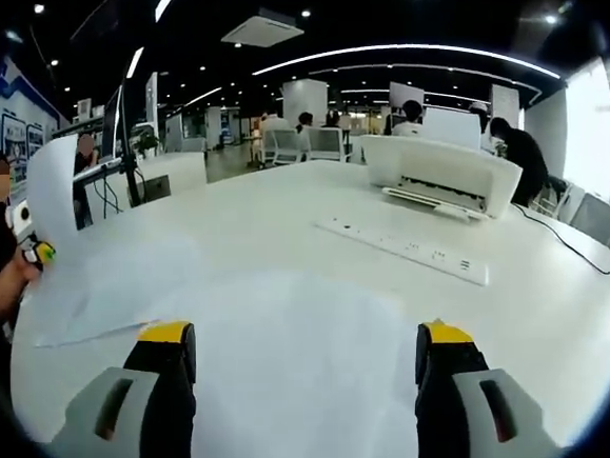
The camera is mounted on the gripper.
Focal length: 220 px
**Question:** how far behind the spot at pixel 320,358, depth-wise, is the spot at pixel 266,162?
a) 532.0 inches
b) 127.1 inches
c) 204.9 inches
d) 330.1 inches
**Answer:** b

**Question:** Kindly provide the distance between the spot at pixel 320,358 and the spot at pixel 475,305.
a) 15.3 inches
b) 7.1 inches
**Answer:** b

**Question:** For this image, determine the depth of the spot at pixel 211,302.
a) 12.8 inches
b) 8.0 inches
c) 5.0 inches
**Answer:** b

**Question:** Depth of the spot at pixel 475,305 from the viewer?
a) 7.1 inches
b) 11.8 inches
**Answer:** a

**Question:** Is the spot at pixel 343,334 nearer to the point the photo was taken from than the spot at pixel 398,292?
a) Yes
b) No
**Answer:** a

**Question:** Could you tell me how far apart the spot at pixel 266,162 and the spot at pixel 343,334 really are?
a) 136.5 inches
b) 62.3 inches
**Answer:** a

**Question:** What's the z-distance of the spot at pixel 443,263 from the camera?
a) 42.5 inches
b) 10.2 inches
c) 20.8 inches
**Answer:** b

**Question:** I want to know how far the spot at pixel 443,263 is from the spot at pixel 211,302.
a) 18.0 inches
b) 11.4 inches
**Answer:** b

